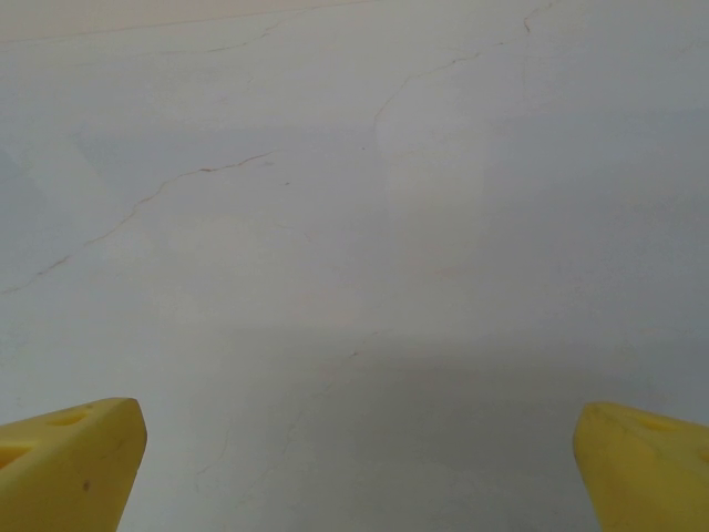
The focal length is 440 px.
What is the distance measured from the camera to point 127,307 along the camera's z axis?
0.215 meters

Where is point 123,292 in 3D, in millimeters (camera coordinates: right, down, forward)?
(-117, 13, 222)

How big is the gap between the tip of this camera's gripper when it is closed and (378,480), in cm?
6.9

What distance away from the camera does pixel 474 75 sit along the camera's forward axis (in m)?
0.293

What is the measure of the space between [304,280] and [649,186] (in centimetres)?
17.5

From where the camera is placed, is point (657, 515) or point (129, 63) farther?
point (129, 63)

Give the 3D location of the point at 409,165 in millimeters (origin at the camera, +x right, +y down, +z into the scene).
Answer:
(32, -57, 247)

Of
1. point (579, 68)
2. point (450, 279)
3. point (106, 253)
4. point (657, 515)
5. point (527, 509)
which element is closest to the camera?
point (657, 515)

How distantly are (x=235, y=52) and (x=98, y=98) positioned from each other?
0.120 meters

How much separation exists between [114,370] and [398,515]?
13.6 centimetres

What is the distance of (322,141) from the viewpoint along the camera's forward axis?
274 millimetres

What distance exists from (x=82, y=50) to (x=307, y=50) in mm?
246

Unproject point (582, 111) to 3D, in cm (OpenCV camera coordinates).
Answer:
(13.5, -9.1, 25.4)

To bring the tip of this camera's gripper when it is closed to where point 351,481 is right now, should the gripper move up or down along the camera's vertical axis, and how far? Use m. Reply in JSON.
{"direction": "down", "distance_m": 0.041}

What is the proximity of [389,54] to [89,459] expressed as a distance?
32.6 cm

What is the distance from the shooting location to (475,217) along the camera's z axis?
21.6cm

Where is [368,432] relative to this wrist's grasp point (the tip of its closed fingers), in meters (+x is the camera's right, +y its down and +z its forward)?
(0.005, 0.028, 0.066)

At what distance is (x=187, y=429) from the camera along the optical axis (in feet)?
0.562

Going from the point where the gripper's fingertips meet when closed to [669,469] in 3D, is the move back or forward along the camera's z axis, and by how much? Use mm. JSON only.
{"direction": "back", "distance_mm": 26}

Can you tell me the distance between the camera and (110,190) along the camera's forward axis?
0.277 m

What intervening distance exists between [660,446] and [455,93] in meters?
0.257

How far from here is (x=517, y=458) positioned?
14.7 centimetres

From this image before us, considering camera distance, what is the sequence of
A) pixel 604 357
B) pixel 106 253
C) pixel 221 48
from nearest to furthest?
pixel 604 357
pixel 106 253
pixel 221 48

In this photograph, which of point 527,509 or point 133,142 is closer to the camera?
point 527,509

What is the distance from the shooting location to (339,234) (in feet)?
0.731

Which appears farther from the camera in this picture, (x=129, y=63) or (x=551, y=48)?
(x=129, y=63)

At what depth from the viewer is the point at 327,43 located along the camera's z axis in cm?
35.4
